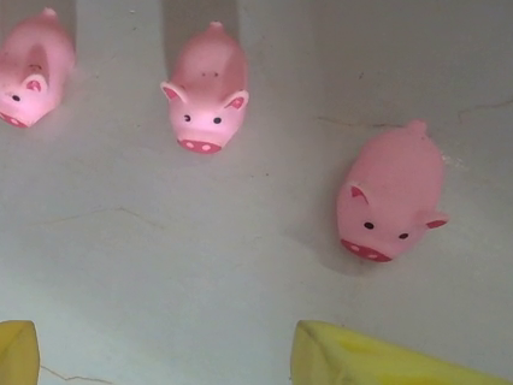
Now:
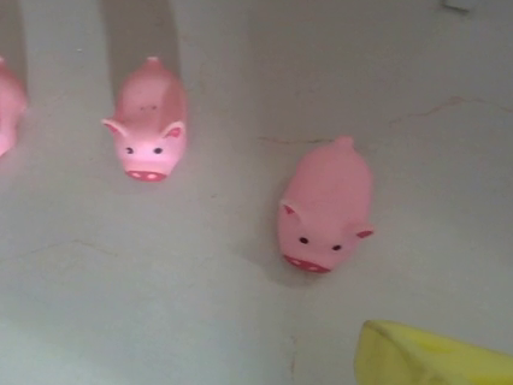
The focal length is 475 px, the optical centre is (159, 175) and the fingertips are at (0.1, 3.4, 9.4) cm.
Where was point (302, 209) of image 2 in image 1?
[372, 193]
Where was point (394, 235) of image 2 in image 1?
[458, 228]
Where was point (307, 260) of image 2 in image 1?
[369, 247]
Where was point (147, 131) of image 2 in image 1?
[208, 99]
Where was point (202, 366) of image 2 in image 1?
[245, 348]
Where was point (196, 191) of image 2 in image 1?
[249, 168]
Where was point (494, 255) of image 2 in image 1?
out of view
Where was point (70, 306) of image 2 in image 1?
[110, 276]
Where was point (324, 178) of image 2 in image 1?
[396, 163]
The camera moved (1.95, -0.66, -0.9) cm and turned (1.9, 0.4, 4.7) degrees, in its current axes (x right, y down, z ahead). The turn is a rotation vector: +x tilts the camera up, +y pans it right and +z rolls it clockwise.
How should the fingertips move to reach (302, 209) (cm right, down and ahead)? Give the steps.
Same point in image 1: (372, 193)
Lens distortion: small
Corrected for the turn = (372, 193) rotated by (-1.9, -0.4, -4.7) degrees = (370, 191)
Parallax in x = 370 − 302 = 68 px
Pixels from centre = 370 − 159 = 211 px
Depth = (focal length × move right − pixels from centre × move ahead) / parallax = (475 × 1.95 − 211 × (-0.9)) / 68 = (926.25 − (-189.9)) / 68 = 1116.15 / 68 = 16.4 cm
Right of the camera = (x − centre x) × depth / focal length = (302 − 159) × 16.4 / 475 = 4.9 cm
Down from the camera = (y − centre y) × depth / focal length = (209 − 175) × 16.4 / 475 = 1.2 cm
From the fingertips = (right, down, depth) − fingertips = (4.9, 1.2, 16.4) − (0.1, 3.4, 9.4) = (4.8, -2.2, 7.0) cm
Between the fingers? no
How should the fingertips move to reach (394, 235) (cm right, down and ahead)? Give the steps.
Same point in image 1: (458, 228)
Lens distortion: small
Corrected for the turn = (458, 228) rotated by (-1.9, -0.4, -4.7) degrees = (458, 219)
Parallax in x = 458 − 394 = 64 px
Pixels from centre = 458 − 159 = 299 px
Depth = (focal length × move right − pixels from centre × move ahead) / parallax = (475 × 1.95 − 299 × (-0.9)) / 64 = (926.25 − (-269.1)) / 64 = 1195.35 / 64 = 18.7 cm
Right of the camera = (x − centre x) × depth / focal length = (394 − 159) × 18.7 / 475 = 9.3 cm
Down from the camera = (y − centre y) × depth / focal length = (235 − 175) × 18.7 / 475 = 2.4 cm
From the fingertips = (right, down, depth) − fingertips = (9.3, 2.4, 18.7) − (0.1, 3.4, 9.4) = (9.2, -1.0, 9.3) cm
Between the fingers? no
